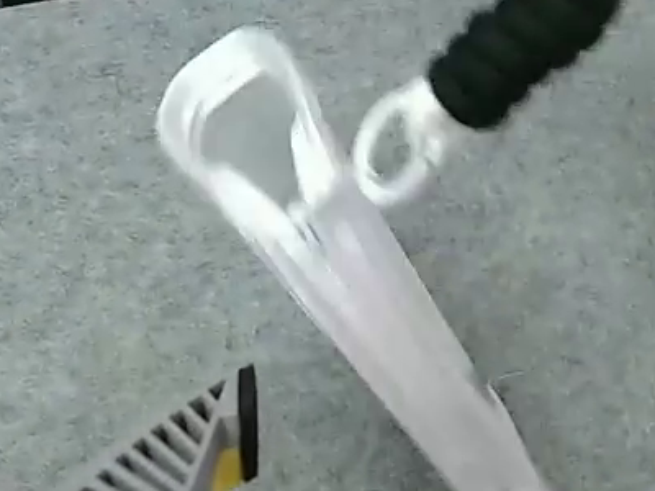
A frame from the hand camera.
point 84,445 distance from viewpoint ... 32.6 cm.
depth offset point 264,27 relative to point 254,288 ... 11.0 cm.
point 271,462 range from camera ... 33.7 cm.
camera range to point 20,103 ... 42.7 cm.
